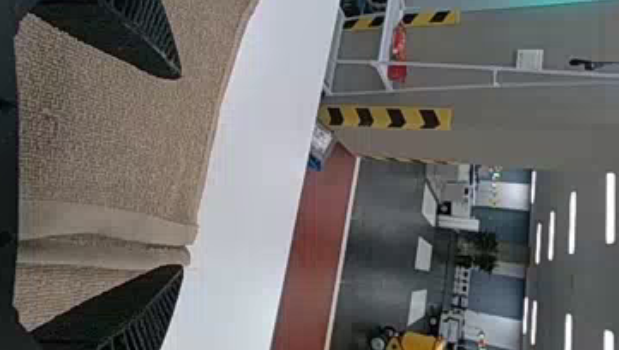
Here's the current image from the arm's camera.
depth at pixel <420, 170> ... 5.98 meters
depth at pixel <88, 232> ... 0.21 meters
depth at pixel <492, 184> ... 12.50 meters
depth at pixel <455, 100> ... 1.96 meters
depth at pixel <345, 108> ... 2.24 meters
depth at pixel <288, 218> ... 0.44 meters
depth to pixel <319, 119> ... 2.33 meters
